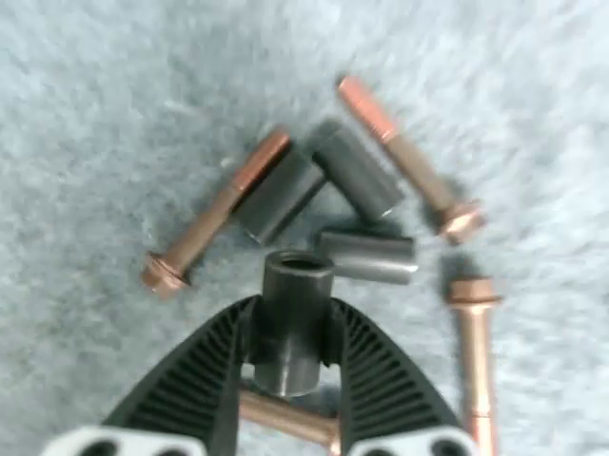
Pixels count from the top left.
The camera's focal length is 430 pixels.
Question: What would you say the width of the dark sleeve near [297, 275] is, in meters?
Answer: 0.020

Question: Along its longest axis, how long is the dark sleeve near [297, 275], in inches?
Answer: 1.6

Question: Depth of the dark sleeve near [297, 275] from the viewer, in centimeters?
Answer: 11.2

